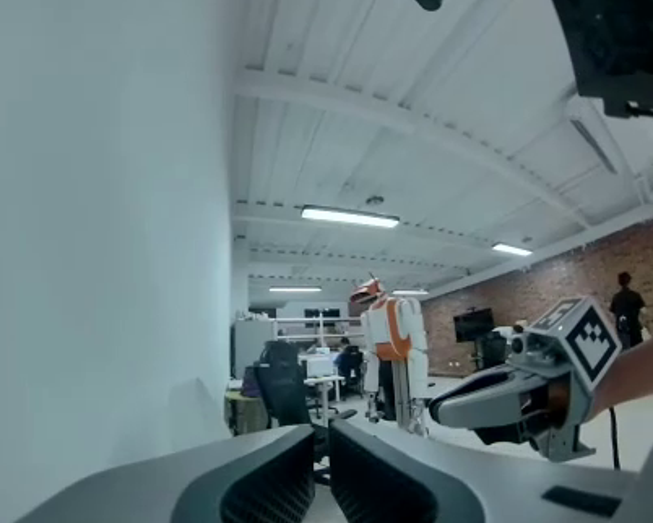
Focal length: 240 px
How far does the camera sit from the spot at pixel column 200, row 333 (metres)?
0.97 meters.
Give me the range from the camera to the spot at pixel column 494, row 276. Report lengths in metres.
4.60 meters.
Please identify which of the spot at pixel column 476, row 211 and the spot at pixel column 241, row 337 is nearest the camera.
The spot at pixel column 241, row 337.
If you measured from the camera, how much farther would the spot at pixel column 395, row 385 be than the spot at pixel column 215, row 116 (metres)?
0.49 meters.
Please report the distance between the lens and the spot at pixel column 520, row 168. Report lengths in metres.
2.41 meters.
